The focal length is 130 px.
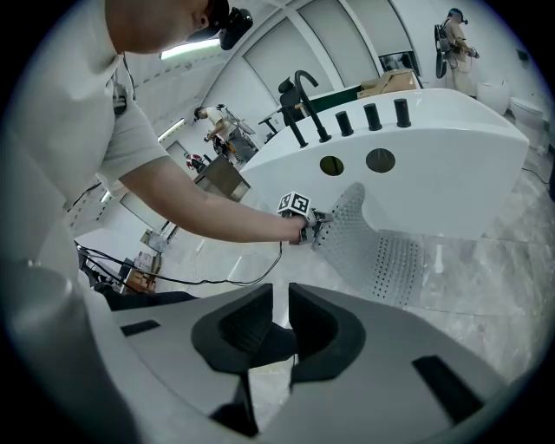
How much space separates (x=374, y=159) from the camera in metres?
0.394

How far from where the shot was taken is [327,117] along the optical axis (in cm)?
67.7

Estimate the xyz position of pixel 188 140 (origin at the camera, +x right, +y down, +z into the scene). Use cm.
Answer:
(-363.4, -324.5, 416.6)

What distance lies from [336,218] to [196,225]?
453 millimetres

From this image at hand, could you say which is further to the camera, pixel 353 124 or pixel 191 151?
pixel 191 151

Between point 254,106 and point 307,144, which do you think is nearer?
point 307,144

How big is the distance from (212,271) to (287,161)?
54.76 inches

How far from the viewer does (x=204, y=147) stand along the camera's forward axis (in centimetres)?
464.2

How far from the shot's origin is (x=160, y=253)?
338.5 cm

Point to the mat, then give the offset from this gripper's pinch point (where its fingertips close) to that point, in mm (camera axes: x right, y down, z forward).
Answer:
(385, 256), offset (557, 131, 455)

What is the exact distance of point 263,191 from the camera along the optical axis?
99.8 cm

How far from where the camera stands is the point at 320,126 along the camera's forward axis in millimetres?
422

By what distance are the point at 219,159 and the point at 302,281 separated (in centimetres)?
192.7

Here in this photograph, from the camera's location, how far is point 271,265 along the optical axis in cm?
95.9

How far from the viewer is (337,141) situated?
42.1 centimetres

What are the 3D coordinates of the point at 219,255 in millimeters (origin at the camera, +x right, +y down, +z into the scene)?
(-704, 409, 1453)

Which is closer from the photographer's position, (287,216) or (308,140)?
(287,216)

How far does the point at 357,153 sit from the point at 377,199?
24.7cm
